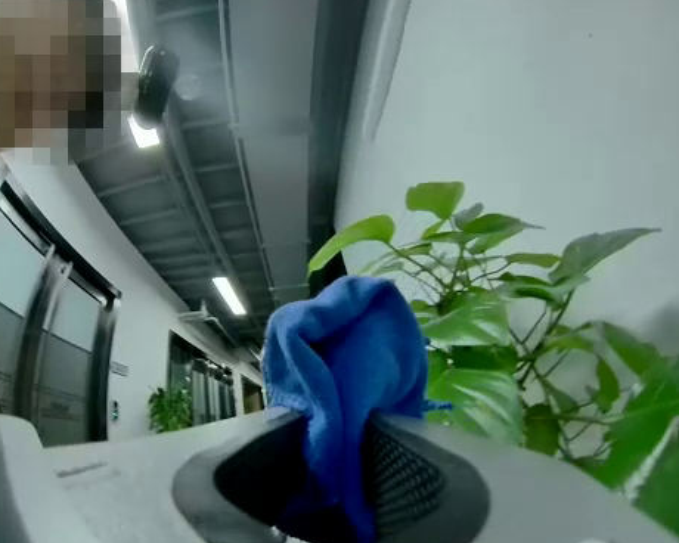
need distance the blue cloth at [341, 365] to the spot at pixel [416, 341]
~0.039 meters
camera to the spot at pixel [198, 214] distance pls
~2.330 meters
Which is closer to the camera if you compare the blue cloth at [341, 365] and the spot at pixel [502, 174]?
the blue cloth at [341, 365]
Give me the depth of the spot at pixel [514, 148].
~0.520 meters
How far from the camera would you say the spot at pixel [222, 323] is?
~4.151 meters
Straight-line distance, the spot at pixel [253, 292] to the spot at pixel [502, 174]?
~3.864 meters
